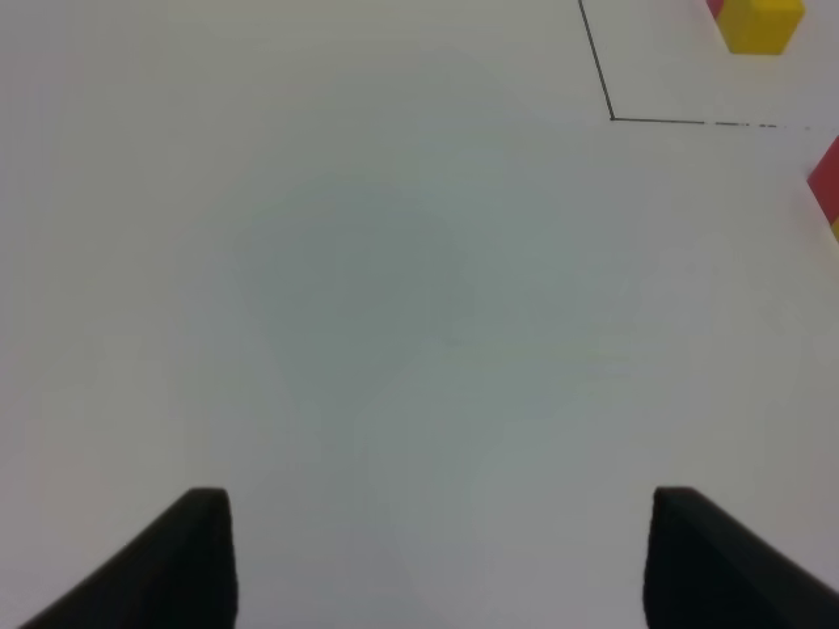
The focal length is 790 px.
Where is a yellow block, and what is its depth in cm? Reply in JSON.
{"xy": [758, 26], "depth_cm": 51.7}
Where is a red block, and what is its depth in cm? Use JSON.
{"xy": [822, 180], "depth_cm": 44.2}
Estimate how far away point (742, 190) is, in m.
0.445
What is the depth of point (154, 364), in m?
0.353
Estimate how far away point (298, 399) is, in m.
0.345
